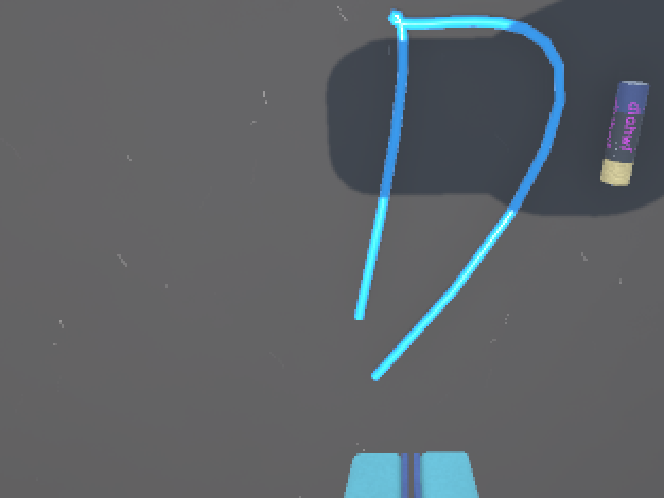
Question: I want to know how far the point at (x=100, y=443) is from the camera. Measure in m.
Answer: roughly 0.449 m

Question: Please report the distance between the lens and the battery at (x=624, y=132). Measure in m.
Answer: roughly 0.335 m

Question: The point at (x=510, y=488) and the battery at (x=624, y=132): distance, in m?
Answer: roughly 0.231 m

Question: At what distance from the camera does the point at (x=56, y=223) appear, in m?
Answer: roughly 0.398 m

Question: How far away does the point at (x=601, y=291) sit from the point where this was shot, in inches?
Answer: roughly 15.0 in

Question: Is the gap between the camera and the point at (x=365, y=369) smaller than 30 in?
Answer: yes

